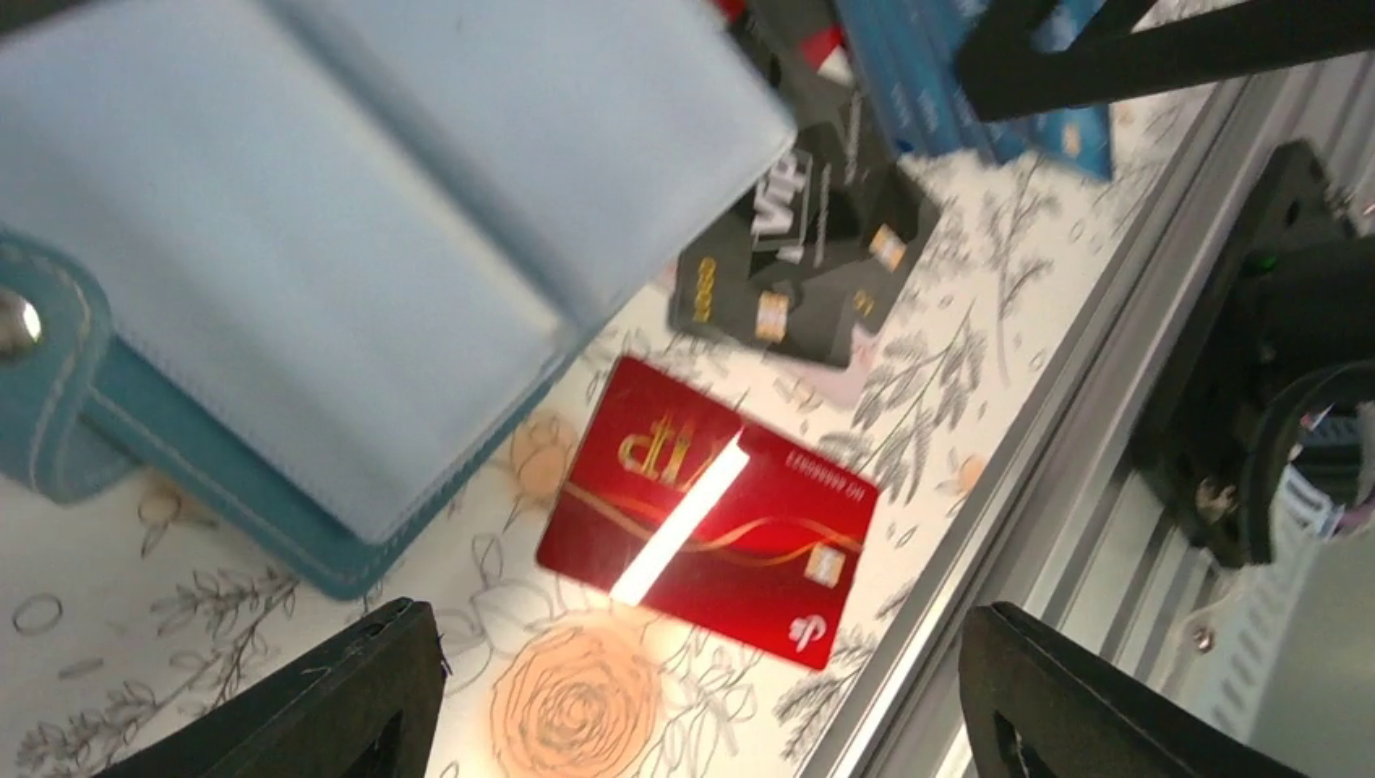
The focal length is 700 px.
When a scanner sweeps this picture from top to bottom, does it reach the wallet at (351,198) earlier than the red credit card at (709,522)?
Yes.
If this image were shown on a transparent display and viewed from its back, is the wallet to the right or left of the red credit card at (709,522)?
Right.
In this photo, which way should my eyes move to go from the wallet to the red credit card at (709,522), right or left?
Right.
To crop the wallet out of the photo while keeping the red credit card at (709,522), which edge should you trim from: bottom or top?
Top.
